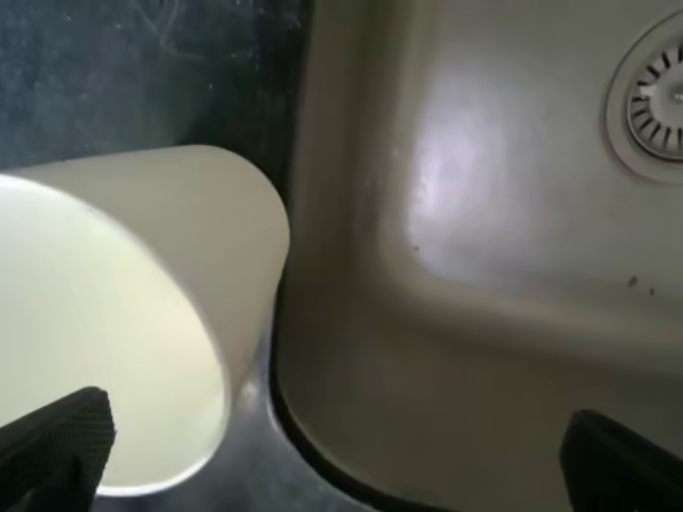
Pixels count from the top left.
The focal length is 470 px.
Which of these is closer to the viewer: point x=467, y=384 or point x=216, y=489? Point x=216, y=489
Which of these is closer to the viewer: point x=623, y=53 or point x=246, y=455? Point x=246, y=455
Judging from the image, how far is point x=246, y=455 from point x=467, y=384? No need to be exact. Roughly 17 centimetres
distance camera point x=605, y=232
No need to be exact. Roughly 33 centimetres
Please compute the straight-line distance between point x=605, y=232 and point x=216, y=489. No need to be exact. Roughly 30 centimetres
